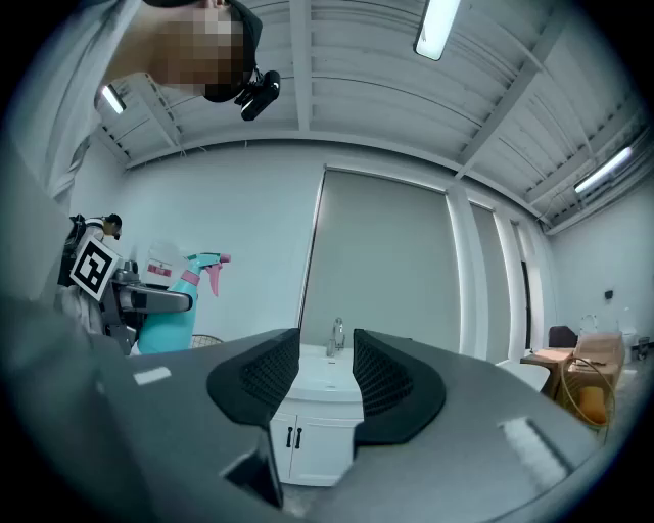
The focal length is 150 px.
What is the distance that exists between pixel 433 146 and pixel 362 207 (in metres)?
1.169

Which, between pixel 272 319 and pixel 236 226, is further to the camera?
pixel 236 226

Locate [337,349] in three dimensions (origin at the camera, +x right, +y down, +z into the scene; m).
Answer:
(0.059, 0.576, 0.879)

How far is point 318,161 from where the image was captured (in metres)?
1.402

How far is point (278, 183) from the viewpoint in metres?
1.302

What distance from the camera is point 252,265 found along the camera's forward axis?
1.069 m

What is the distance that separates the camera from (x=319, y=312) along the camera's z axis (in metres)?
1.139

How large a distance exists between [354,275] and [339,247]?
0.863 ft

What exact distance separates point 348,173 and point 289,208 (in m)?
0.836

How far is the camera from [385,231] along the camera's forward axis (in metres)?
1.383

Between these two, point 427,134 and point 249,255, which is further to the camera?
point 427,134

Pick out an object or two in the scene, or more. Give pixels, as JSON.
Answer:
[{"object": "spray bottle", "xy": [172, 332]}]

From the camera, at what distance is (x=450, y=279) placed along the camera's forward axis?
1283mm

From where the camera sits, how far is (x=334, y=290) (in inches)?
47.05

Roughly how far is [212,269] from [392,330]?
1280mm

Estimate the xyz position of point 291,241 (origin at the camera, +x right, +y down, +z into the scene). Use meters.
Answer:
(-0.272, -0.120, 1.134)

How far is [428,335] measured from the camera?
111.9cm

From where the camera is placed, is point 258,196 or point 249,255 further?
point 258,196
